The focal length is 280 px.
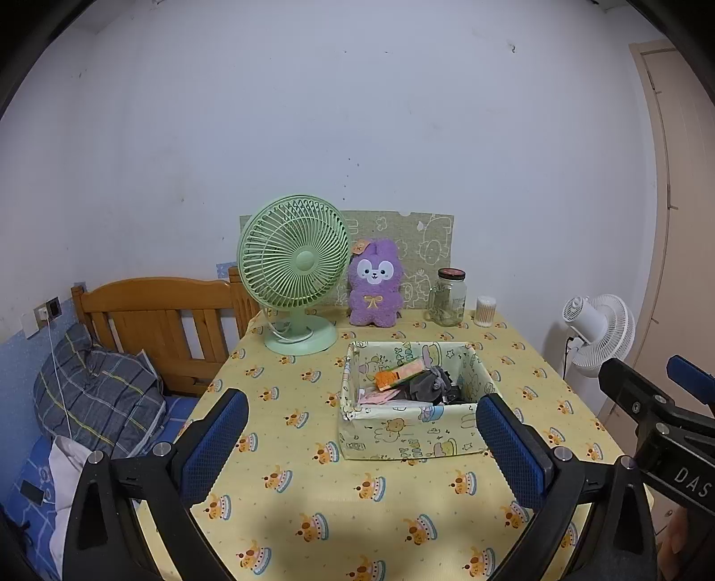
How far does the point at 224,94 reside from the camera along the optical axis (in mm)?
530

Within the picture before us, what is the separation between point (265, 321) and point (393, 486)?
21.89 inches

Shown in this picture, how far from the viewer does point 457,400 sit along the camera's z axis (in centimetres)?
39.0

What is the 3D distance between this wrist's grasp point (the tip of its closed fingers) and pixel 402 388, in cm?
29.0

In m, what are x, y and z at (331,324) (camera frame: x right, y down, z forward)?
(-0.070, 0.031, 0.673)

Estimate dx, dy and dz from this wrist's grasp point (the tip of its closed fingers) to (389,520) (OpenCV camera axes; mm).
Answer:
(32, 198, 111)

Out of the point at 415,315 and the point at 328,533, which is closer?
the point at 328,533

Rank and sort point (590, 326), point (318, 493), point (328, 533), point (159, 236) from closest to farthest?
point (328, 533) → point (318, 493) → point (590, 326) → point (159, 236)

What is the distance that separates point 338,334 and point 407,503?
0.45 m

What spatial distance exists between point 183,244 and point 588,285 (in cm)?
142.2

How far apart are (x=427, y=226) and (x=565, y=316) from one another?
20.78 inches

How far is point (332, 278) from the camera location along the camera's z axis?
1.729ft

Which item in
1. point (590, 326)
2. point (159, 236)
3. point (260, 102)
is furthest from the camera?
point (159, 236)

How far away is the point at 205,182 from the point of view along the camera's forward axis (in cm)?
63.6

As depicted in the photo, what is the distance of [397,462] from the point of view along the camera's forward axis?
32.1 centimetres

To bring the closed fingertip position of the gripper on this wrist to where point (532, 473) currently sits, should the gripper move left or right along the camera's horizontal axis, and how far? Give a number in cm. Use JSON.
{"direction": "right", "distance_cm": 5.1}

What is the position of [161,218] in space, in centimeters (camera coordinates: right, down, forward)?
(-62.8, -29.5, 66.4)

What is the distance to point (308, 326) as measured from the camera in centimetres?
64.3

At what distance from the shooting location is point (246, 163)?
0.63m

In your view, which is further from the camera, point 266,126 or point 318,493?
point 266,126

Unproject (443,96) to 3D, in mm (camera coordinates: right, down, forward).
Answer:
(228, -595, 562)

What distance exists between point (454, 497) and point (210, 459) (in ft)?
1.00

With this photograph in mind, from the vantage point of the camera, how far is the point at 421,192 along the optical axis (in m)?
0.68

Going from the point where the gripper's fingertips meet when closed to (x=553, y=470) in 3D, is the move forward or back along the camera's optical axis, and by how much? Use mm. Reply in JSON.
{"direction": "back", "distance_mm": 74}

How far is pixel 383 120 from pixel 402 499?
796 millimetres

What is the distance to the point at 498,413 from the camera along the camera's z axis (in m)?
0.09
